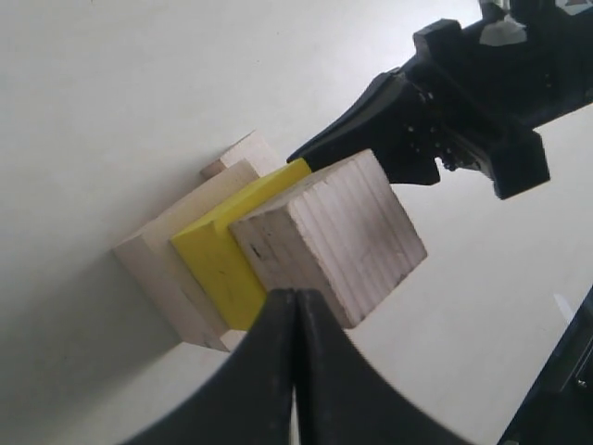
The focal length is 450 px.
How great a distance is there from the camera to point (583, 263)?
1.976ft

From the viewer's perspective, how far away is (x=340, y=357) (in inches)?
3.30

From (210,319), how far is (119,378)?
0.310 ft

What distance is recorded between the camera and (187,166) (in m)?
0.336

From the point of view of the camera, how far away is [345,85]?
1.415 feet

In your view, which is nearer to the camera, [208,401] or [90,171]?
[208,401]

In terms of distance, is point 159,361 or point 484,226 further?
point 484,226

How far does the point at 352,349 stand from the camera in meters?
0.087

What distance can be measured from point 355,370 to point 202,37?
33.3 cm

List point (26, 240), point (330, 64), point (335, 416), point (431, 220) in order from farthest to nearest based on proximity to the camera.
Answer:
1. point (431, 220)
2. point (330, 64)
3. point (26, 240)
4. point (335, 416)

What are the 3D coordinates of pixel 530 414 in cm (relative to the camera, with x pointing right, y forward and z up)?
(24.7, 48.2, -22.3)

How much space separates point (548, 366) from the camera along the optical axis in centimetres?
52.3

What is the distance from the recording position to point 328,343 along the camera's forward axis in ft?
0.290

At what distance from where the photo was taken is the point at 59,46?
30.3cm

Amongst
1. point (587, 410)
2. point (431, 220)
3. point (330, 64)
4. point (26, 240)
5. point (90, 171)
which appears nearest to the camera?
point (26, 240)

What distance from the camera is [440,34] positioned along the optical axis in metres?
0.214

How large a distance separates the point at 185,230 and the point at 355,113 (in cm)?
10.7

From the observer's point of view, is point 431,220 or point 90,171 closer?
point 90,171

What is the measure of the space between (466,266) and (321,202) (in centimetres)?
36.9

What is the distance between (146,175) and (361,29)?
266 mm

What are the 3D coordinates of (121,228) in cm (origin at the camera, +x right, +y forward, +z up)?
(-11.5, 30.5, -1.8)

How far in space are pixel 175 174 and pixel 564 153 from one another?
1.763 ft

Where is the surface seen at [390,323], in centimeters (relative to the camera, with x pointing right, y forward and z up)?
(8.7, 41.3, -10.9)
